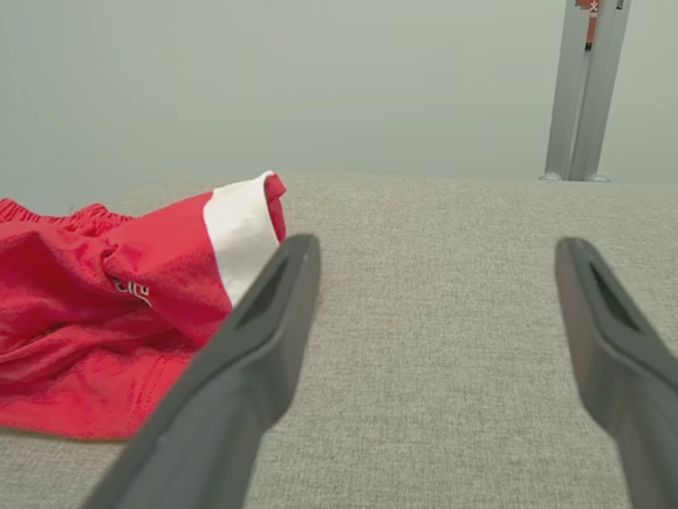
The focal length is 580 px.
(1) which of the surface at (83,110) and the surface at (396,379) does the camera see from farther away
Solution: The surface at (83,110), by depth.
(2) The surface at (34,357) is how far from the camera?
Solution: That's 27.6 cm.
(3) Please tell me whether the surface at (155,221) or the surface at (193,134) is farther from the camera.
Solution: The farther one is the surface at (193,134).
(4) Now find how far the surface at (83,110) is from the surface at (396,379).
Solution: I'd say 70.7 cm.
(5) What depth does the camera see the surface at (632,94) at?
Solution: Maybe 69.9 cm.
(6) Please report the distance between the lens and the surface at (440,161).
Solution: 78.1 cm, roughly.
